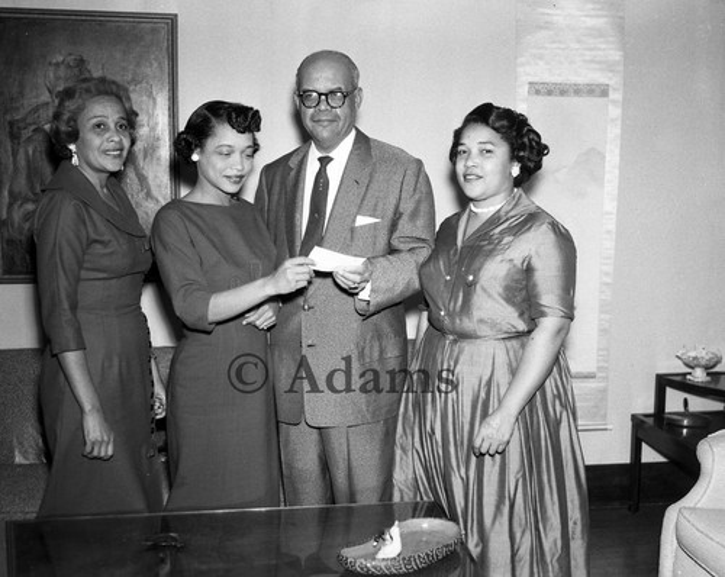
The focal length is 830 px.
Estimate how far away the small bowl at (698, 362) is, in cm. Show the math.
Endpoints: (675, 357), (722, 357)
True span ≈ 22.6 cm
Apparent span = 722 - 675 = 47 px
Depth = focal length * true span / apparent span = 830 * 22.6 / 47 = 399.1 cm
